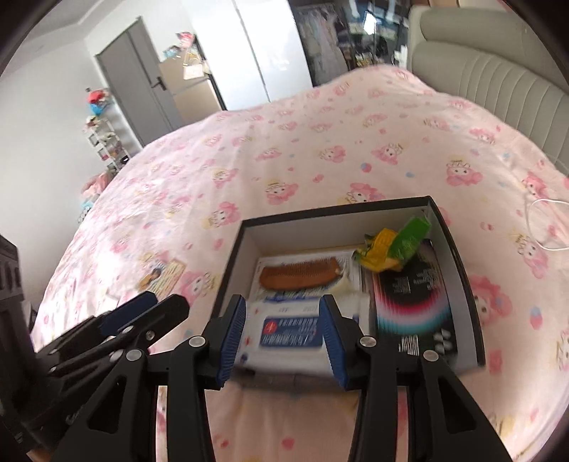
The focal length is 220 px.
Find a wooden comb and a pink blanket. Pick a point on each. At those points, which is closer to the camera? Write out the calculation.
Wooden comb: pixel (307, 275), depth ≈ 31.8 cm
Pink blanket: pixel (374, 133), depth ≈ 52.6 cm
Compare the depths: 31.8 < 52.6
Closer: wooden comb
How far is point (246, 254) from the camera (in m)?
0.344
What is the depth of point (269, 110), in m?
0.909
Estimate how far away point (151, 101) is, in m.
1.924
